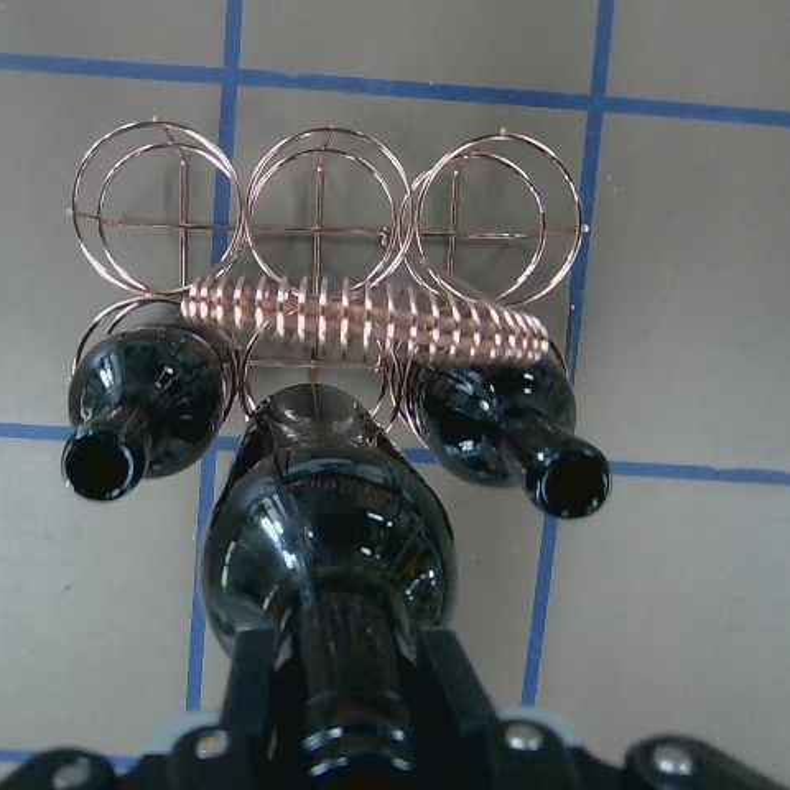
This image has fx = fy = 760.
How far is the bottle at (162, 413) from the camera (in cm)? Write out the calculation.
True span ≈ 6.8 cm
Opposite edges: (70, 404), (221, 420)
Span in pixels = √((221 - 70)² + (420 - 404)²) = 152 px
Depth = focal length · true span / span in pixels = 760 · 6.8 / 152 = 34.0 cm
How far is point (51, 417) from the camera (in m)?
0.506
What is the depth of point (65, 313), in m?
0.496
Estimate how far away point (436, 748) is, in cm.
11.6
